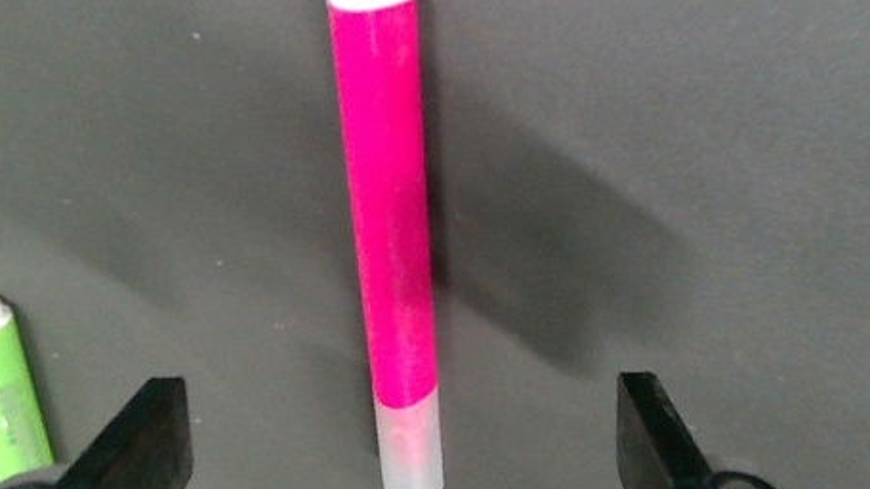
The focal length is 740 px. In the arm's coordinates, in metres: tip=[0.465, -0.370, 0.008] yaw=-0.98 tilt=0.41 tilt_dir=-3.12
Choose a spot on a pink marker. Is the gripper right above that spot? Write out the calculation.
Pink marker: pixel (386, 251)
Where the gripper would land: (412, 406)
Gap right in the image ≈ -0.003 m
Gap up in the image ≈ 0.044 m
Image right, in the arm's axes = (cos(yaw), sin(yaw)) = (cos(-0.98), sin(-0.98)) = (0.557, -0.830)
Image up, in the arm's axes = (-sin(yaw), cos(yaw)) = (0.830, 0.557)
Move = gap right × image right + gap up × image up = -0.003 × (0.557, -0.830) + 0.044 × (0.830, 0.557) = (0.035, 0.027) m
New position = tip + move = (0.465, -0.370) + (0.035, 0.027) = (0.500, -0.343) m
Distance to move = √(0.035² + 0.027²) = 0.044 m
Lined up (within 0.02 m)? 0.044 ≥ 0.02, so no
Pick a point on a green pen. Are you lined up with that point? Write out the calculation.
Green pen: pixel (0, 386)
Where the gripper would land: (412, 406)
Gap right in the image ≈ -0.121 m
Gap up in the image ≈ -0.020 m (measured parallel to the ground, though from here the point appears above the landing spot)
Image right, in the arm's axes = (cos(yaw), sin(yaw)) = (cos(-0.98), sin(-0.98)) = (0.557, -0.830)
Image up, in the arm's axes = (-sin(yaw), cos(yaw)) = (0.830, 0.557)
Move = gap right × image right + gap up × image up = -0.121 × (0.557, -0.830) + (-0.020) × (0.830, 0.557) = (-0.084, 0.089) m
New position = tip + move = (0.465, -0.370) + (-0.084, 0.089) = (0.381, -0.281) m
Distance to move = √((-0.084)² + 0.089²) = 0.122 m
Lined up (within 0.02 m)? 0.122 ≥ 0.02, so no
